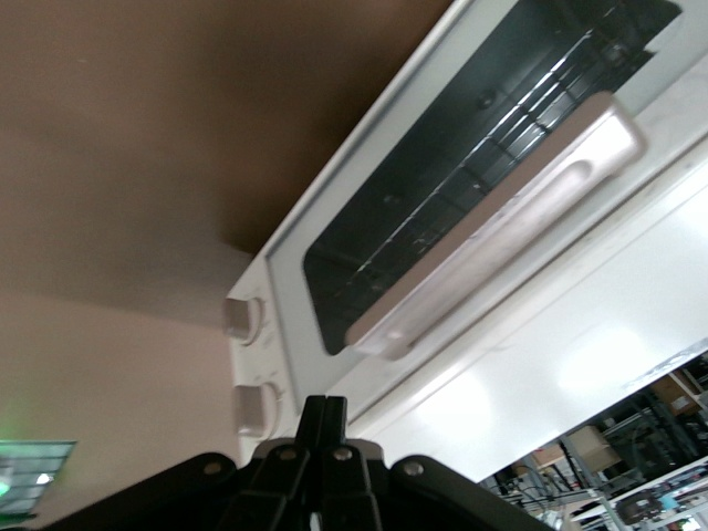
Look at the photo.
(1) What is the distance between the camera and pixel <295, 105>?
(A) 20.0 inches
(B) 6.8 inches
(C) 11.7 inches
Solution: C
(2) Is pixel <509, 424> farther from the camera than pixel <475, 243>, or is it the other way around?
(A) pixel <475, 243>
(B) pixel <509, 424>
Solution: B
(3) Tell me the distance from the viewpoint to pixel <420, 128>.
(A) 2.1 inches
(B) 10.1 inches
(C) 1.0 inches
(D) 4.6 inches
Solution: B
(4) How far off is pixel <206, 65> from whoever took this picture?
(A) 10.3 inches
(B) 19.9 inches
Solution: A
